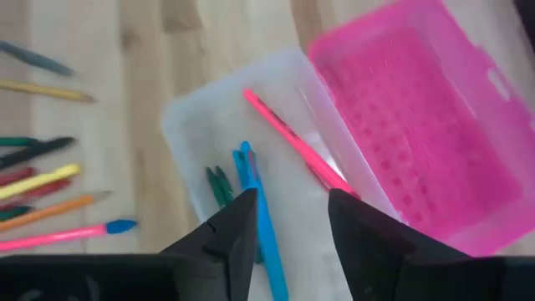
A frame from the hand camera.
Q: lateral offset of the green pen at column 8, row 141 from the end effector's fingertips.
It's 10 in to the left.
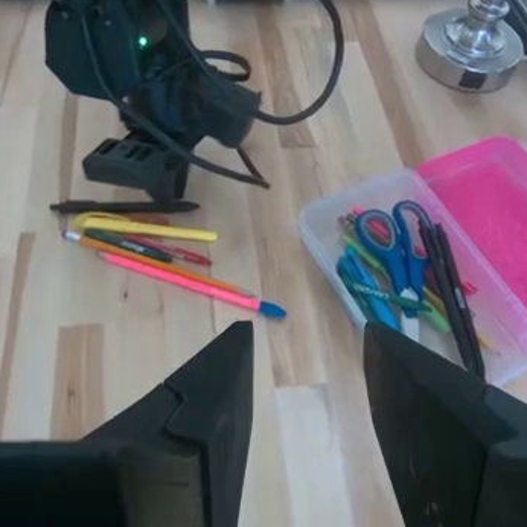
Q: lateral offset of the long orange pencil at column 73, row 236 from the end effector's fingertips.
It's 7 in to the left.
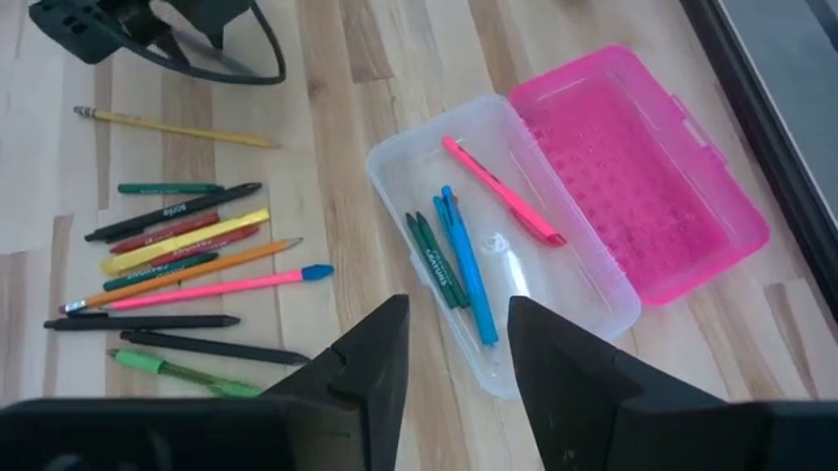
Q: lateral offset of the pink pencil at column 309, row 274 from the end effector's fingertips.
It's 4 in to the left.
